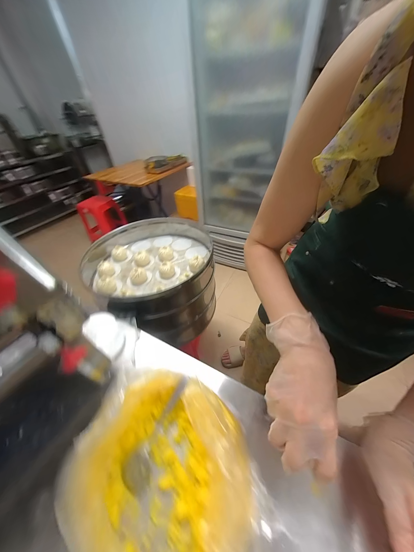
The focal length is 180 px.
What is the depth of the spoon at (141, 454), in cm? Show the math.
Edges: (182, 376), (137, 496)
True size across the line of sight ≈ 22.0 cm
Apparent size = √((182 - 137)² + (496 - 376)²) = 128 px
Depth = focal length · true size / apparent size = 180 · 22.0 / 128 = 30.9 cm
